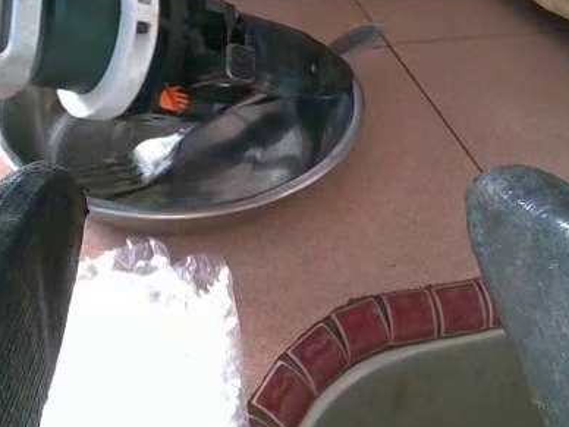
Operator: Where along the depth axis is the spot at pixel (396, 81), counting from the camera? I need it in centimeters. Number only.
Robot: 33.3
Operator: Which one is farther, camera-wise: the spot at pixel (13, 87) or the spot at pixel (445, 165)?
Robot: spot at pixel (445, 165)
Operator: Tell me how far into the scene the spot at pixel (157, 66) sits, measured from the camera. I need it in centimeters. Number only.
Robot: 20.2
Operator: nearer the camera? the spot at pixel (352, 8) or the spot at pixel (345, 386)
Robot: spot at pixel (345, 386)
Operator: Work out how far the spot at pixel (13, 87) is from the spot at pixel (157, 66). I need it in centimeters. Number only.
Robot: 4.9
